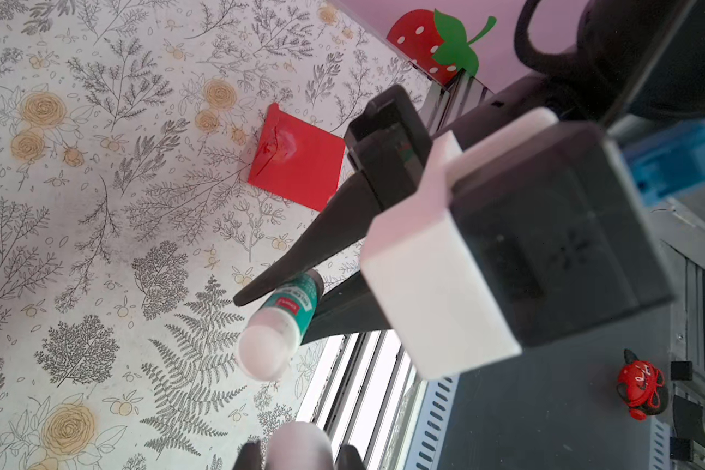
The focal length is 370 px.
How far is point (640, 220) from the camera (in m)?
0.062
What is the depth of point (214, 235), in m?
0.365
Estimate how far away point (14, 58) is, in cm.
34.7
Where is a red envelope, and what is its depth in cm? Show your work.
Pixel: (298, 161)
Opposite edges: (283, 197), (311, 125)
Size in pixels = sqrt((311 - 283)^2 + (197 - 125)^2) = 77 px
Real size ≈ 9.3 cm
Depth = focal length * real size / size in pixels = 370 * 9.3 / 77 = 44.7 cm
